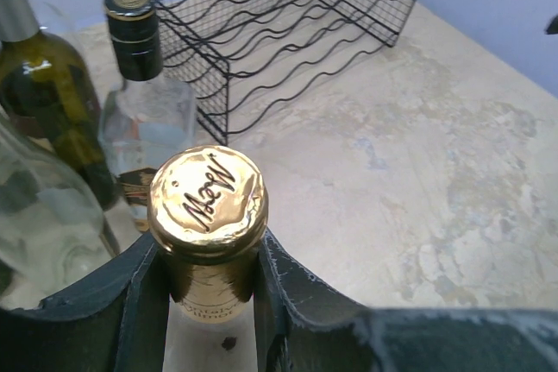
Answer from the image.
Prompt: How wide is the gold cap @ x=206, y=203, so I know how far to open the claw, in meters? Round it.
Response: around 0.03 m

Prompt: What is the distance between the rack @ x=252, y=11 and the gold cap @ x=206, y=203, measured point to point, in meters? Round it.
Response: around 0.63 m

